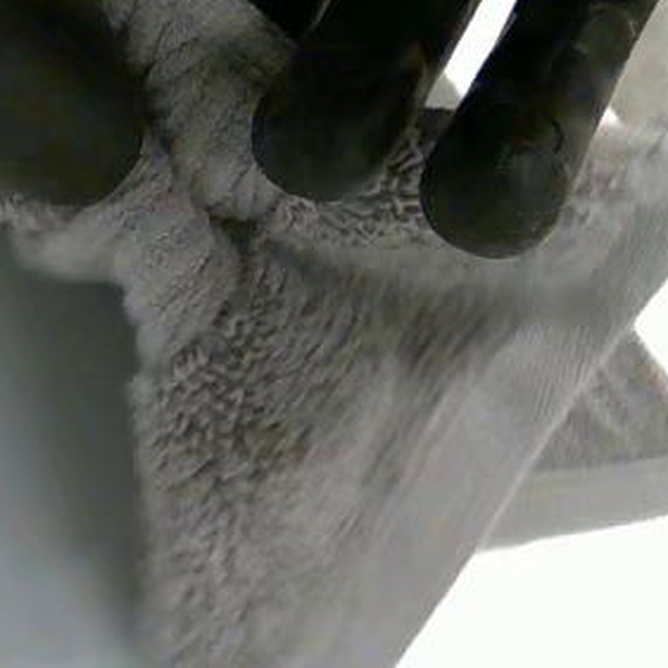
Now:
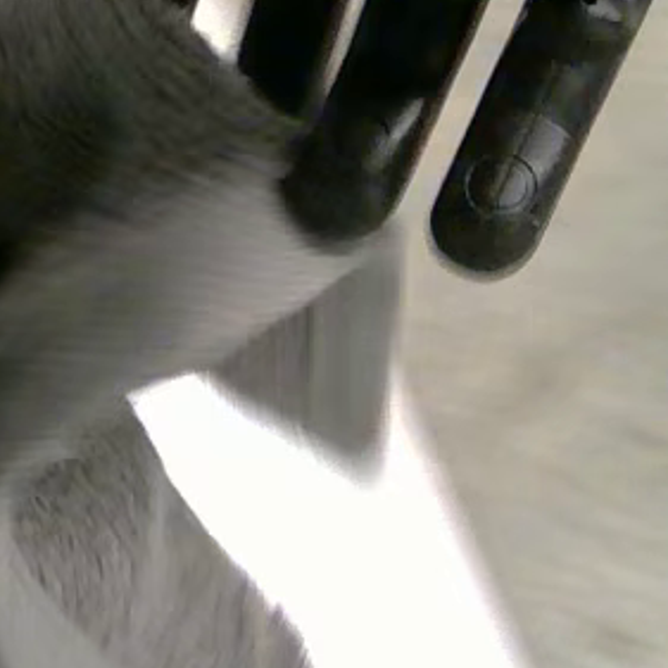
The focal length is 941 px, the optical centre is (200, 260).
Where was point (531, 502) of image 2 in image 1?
out of view
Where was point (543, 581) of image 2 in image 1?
out of view
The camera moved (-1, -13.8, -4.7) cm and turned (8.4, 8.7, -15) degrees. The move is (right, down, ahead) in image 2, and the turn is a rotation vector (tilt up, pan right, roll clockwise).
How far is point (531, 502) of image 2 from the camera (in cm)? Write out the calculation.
Same point in image 1: out of view, so can't triangulate
Depth by eye ~ 67.0 cm
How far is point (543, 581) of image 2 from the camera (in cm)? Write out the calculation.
Same point in image 1: out of view, so can't triangulate
Depth by eye ~ 65.7 cm
